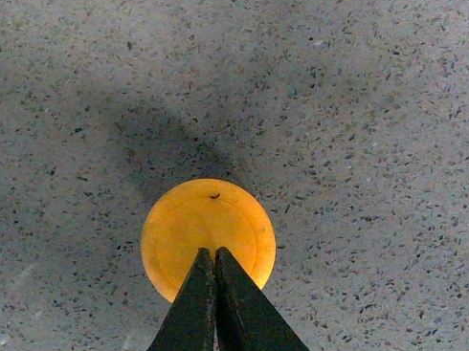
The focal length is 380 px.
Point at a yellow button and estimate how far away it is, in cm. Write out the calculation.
Pixel: (212, 214)
Edge pixels: (141, 247), (272, 227)
Apparent span = sqrt((272 - 141)^2 + (247 - 227)^2) = 133 px
Real span: about 3.8 cm
Depth = focal length * real span / apparent span = 380 * 3.8 / 133 = 10.9 cm
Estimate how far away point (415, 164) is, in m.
0.17
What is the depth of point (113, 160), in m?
0.19
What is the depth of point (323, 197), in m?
0.18
